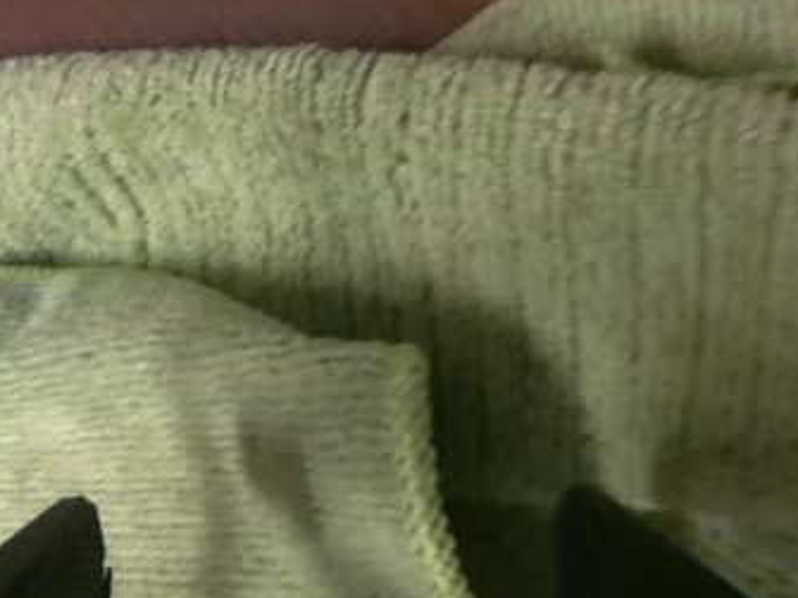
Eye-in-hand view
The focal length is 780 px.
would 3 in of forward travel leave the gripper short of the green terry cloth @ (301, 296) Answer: no
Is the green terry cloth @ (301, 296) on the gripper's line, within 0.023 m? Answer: yes
